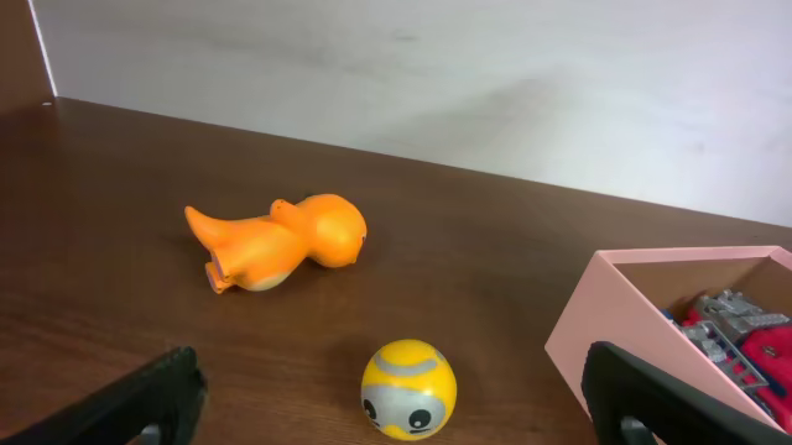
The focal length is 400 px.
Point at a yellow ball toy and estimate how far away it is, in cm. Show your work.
Pixel: (408, 388)
Endpoints: (361, 390), (456, 390)
Apparent size = 456 − 361 = 95 px
Actual size ≈ 5.7 cm
Distance from the camera = focal length × actual size ÷ apparent size = 400 × 5.7 ÷ 95 = 24.0 cm
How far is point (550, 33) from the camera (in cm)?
52.5
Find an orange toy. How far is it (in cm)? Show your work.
Pixel: (260, 246)
Endpoints: (209, 250), (365, 235)
Apparent size = √((365 − 209)² + (250 − 235)²) = 157 px
Actual size ≈ 12.9 cm
Distance from the camera = focal length × actual size ÷ apparent size = 400 × 12.9 ÷ 157 = 32.9 cm
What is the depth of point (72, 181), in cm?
43.4
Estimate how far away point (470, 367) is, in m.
0.305
